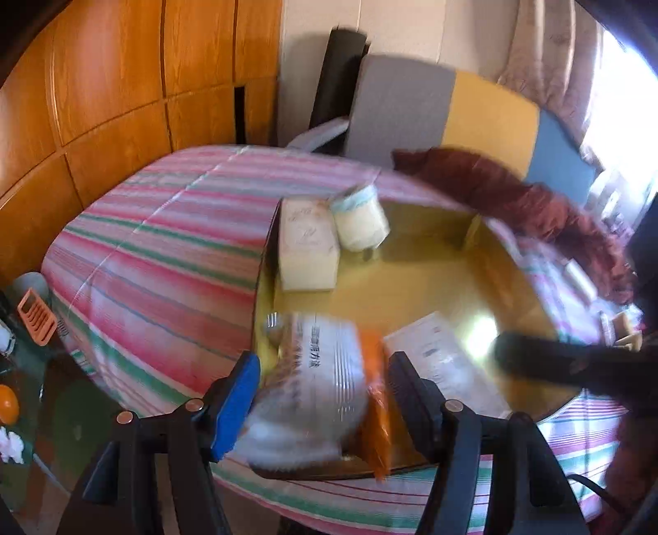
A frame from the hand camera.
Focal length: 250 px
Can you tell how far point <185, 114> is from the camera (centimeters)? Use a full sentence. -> From where the picture was taken, point <185, 114> is about 63.7cm away.
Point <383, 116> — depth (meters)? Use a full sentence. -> The distance between the lens and point <383, 116> is 0.800m.
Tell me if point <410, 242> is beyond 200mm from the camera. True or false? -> true
